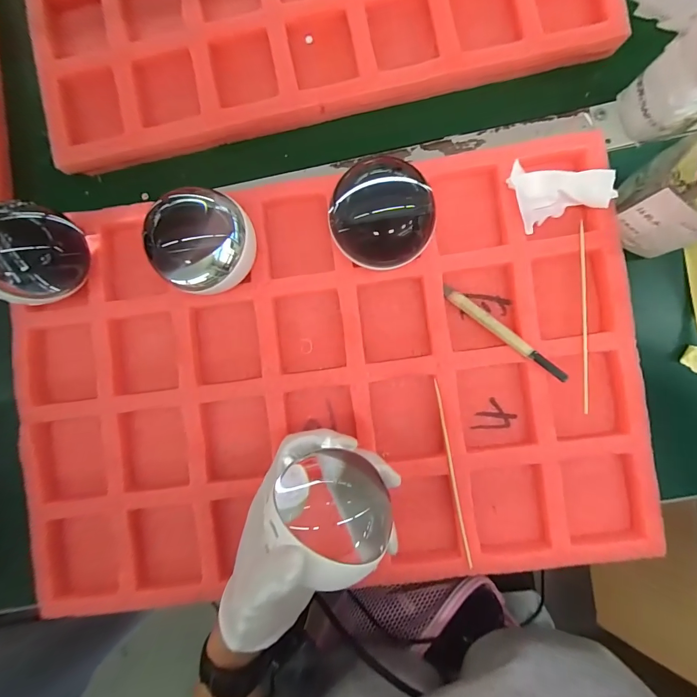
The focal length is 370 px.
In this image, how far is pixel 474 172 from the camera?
0.297m

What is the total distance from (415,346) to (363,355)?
45 mm

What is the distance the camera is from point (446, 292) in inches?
11.99

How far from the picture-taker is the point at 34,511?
306 millimetres

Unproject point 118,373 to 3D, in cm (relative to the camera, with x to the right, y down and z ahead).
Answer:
(-19.1, 2.1, 31.7)

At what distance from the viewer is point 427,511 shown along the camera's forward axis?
0.310m

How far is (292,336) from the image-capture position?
31.0cm

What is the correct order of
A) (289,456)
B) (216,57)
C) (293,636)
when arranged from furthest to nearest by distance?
(216,57) → (293,636) → (289,456)

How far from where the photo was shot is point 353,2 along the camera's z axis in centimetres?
31.2

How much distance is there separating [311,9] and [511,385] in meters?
0.366

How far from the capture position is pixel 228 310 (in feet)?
1.002

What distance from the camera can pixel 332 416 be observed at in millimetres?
315

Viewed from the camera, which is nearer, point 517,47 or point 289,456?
point 289,456

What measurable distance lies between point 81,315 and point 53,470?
0.127 meters

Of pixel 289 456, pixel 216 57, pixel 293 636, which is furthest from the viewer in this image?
pixel 216 57

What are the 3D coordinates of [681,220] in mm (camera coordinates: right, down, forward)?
(229, -88, 249)

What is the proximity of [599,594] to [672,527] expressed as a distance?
0.243m

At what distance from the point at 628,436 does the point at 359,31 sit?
395 mm

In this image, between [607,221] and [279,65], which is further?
[279,65]

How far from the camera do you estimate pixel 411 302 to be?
1.020 ft

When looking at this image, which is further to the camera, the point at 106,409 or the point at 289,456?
the point at 106,409

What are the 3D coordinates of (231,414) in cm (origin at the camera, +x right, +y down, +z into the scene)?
(-9.5, 5.4, 31.1)

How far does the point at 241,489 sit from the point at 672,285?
409 millimetres
